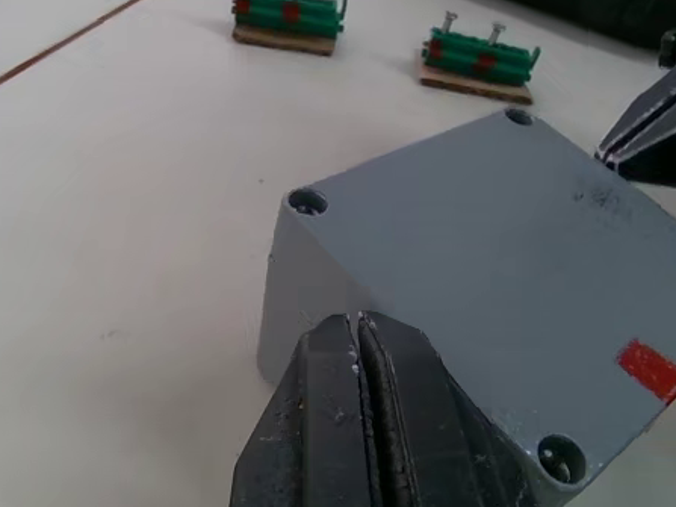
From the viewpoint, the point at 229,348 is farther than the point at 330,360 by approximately 3.1 inches.
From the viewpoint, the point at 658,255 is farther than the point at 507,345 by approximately 1.0 inches.
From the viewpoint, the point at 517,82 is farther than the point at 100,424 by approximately 5.2 inches.
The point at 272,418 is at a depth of 2.8 inches.
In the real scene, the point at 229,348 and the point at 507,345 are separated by 3.1 inches, point to point.
